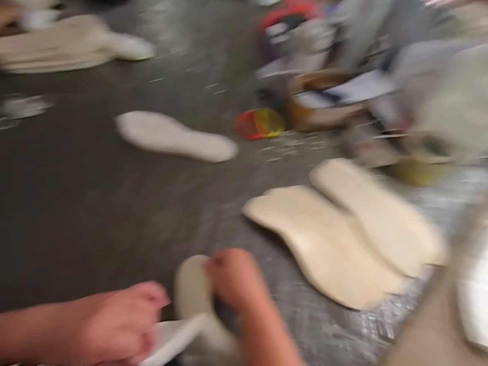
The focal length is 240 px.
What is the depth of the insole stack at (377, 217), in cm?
52.1
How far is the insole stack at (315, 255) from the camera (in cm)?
46.8
